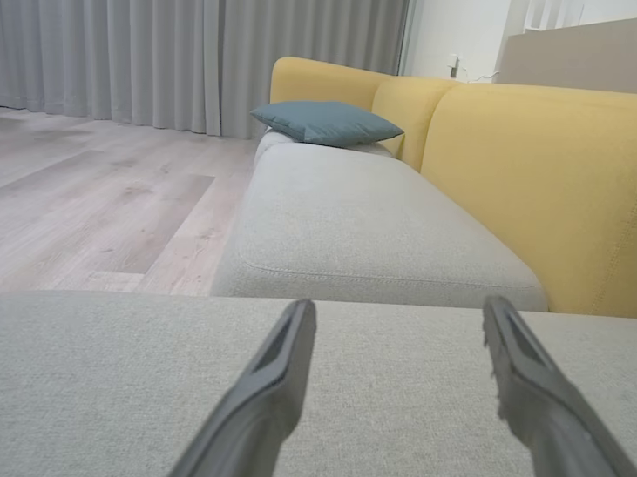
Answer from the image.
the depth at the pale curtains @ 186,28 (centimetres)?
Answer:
about 349.7 centimetres
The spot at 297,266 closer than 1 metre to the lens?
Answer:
yes
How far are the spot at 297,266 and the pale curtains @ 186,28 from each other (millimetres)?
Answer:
about 3399 millimetres
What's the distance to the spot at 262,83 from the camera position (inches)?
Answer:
about 144.0 inches
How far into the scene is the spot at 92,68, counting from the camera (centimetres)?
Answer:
about 357.6 centimetres
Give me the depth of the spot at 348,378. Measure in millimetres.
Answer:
about 340 millimetres
